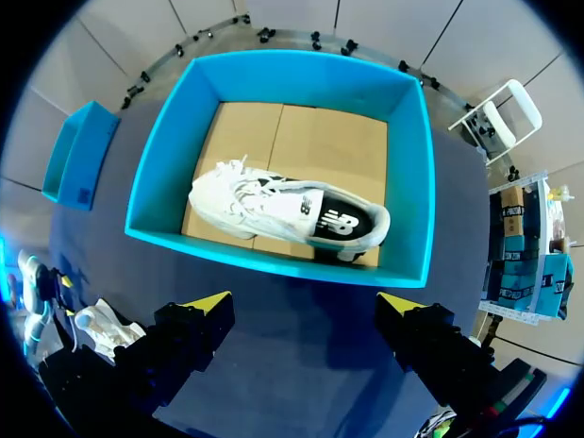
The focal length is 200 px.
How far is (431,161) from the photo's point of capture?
188 mm

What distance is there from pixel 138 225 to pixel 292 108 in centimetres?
33.6

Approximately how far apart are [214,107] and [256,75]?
0.398 ft

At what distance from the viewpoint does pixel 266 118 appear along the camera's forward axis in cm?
34.8

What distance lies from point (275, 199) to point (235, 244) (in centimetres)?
13.0

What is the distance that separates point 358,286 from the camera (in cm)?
30.7

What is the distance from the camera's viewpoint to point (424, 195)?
0.640 ft

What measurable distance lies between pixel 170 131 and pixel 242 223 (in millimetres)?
189

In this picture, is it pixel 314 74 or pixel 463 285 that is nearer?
pixel 314 74

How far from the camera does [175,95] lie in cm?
22.3

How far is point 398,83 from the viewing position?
0.739 feet

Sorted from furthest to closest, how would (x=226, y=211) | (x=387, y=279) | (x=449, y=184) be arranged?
(x=449, y=184), (x=226, y=211), (x=387, y=279)

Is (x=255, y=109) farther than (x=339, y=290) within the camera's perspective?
Yes

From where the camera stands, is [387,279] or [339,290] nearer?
[387,279]

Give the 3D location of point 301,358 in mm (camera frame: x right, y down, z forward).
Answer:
(13, 250, 294)

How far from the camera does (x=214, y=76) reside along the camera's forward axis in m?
0.275

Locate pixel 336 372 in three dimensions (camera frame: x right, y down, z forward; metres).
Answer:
(0.078, 0.289, 0.286)

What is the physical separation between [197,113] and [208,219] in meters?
0.201

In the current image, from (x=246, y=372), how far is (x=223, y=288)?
0.179 metres

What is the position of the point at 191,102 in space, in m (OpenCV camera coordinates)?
(-0.177, -0.200, 0.268)

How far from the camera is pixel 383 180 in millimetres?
324

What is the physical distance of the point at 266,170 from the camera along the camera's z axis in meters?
0.336

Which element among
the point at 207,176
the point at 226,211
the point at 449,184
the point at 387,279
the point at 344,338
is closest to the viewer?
the point at 387,279
